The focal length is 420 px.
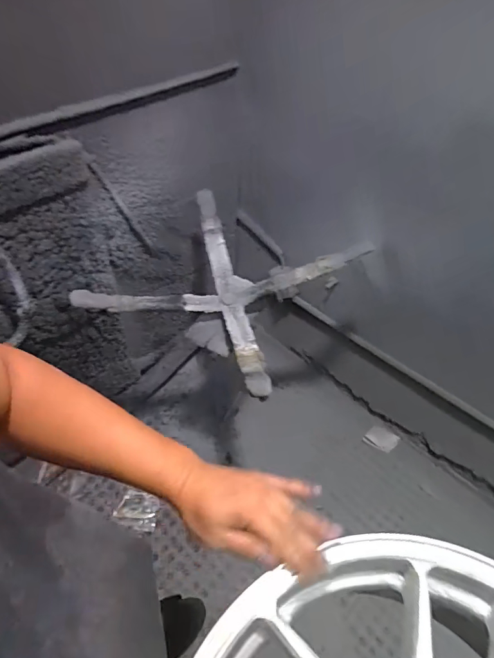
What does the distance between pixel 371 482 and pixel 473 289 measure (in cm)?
85.1

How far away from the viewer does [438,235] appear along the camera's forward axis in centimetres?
114.5

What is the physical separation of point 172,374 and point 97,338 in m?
0.477

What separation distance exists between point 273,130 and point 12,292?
75.6 cm

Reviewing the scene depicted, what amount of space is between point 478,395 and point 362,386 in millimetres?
448

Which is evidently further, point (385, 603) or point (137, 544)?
point (385, 603)

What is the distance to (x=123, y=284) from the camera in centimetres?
132.3

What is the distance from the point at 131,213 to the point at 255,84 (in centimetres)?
50.5

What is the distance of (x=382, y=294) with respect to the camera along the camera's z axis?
1.409 meters

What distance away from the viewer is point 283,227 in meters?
1.477

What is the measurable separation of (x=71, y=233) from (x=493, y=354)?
1.212 meters

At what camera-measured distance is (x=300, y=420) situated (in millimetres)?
1737

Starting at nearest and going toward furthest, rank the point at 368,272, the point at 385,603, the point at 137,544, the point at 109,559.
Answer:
the point at 109,559, the point at 137,544, the point at 385,603, the point at 368,272

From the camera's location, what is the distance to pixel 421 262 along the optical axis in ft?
4.069

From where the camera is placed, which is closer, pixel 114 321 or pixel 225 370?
pixel 114 321

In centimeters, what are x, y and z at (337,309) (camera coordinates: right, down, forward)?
(32.6, -6.9, 153.0)

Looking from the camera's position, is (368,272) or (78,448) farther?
(368,272)

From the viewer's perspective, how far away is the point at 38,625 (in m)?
0.229

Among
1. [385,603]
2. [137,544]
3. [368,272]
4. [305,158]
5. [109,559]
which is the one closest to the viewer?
[109,559]

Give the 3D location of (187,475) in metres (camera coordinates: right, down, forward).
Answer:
(-0.062, 0.153, 0.435)

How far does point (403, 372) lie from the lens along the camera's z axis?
1489 mm

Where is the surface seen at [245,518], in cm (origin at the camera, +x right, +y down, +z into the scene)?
(-0.2, 18.2, 40.2)

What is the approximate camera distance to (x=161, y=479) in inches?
16.59
